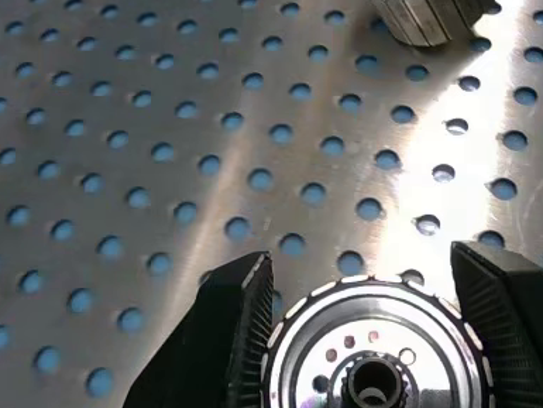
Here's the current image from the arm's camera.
how far is the roller at (375, 397) from point (258, 338) in real life
A rough figure will do. Spell it out. -> two centimetres
the depth at the roller at (375, 397)? A rough figure will do. Spell it out. -> nine centimetres
what depth is point (404, 352) at
A rough figure will do. Spell it out. -> nine centimetres
Roughly how far is point (437, 157) from point (165, 164) in the actual scene? A rough figure will do. Spell it out. -> eight centimetres
Is point (165, 164) in excess of 8 centimetres from the lens? (yes/no) -> yes
Farther one, point (428, 342) or point (437, 157)? -> point (437, 157)
Depth to point (258, 338), please. A rough figure will do. Spell it out. -> ten centimetres
What depth would a depth sensor at the camera report for point (28, 38)? A rough figure will do. Spell it out. -> twenty centimetres
